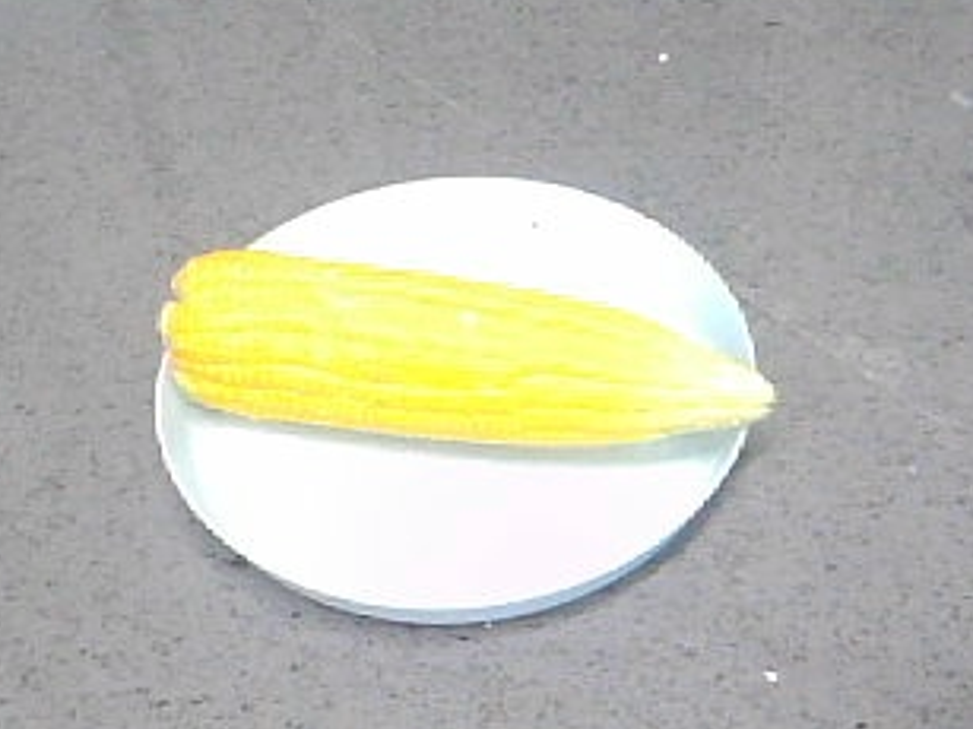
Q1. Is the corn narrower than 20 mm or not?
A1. No

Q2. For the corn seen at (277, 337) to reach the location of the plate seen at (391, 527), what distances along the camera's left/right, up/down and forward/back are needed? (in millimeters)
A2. 32 mm to the right, 55 mm down, 7 mm forward

